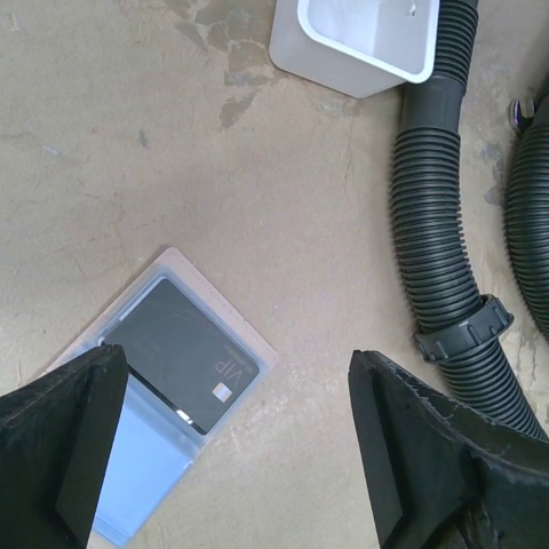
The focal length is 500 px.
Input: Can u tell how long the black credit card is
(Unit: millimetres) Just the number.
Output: 86
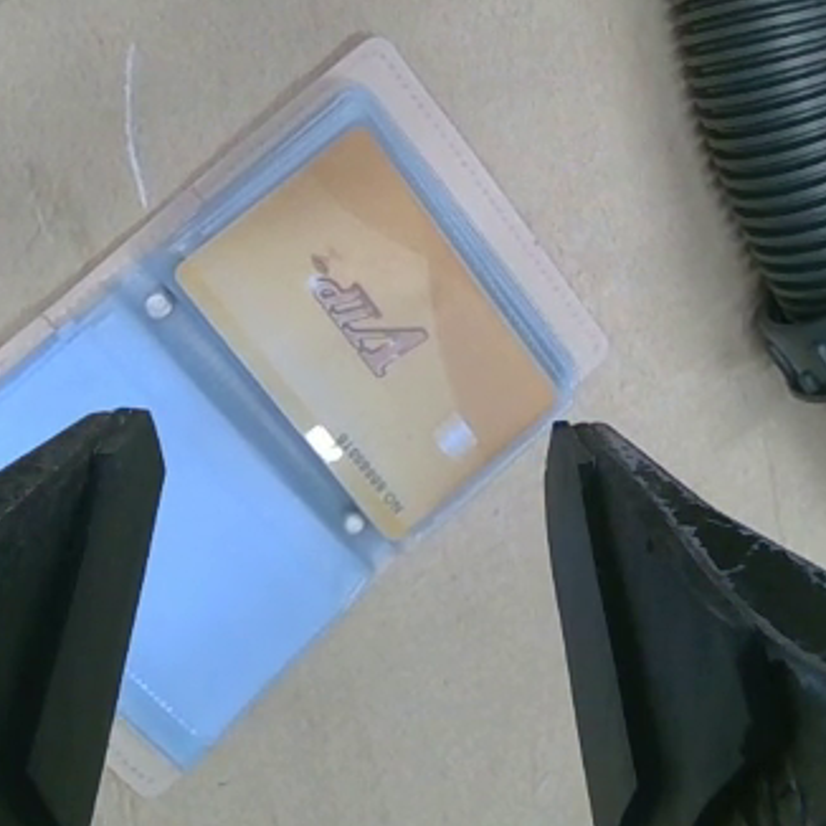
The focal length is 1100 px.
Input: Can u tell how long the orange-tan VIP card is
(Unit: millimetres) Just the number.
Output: 85
